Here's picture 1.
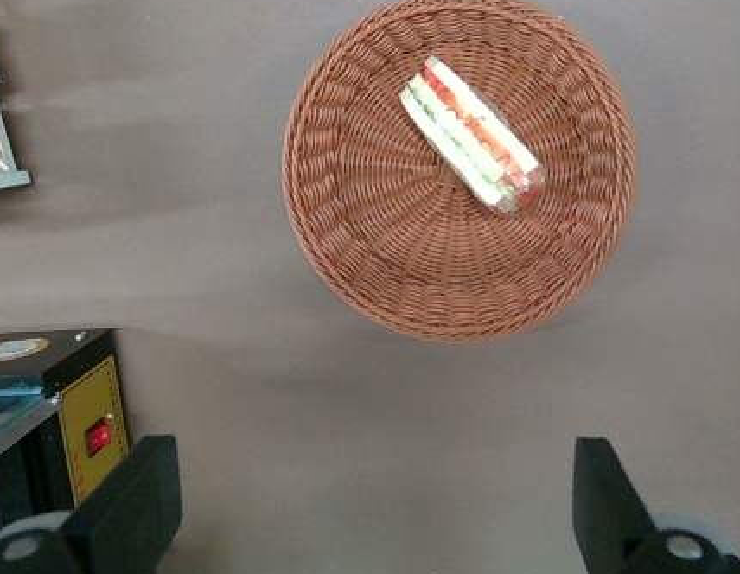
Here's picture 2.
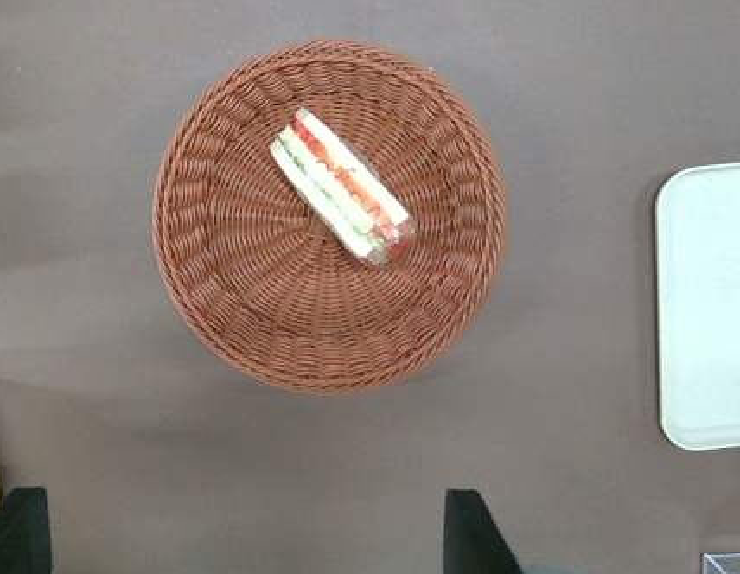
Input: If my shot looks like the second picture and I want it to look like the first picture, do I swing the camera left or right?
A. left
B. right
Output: A.
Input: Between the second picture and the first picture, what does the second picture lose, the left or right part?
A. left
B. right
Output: A.
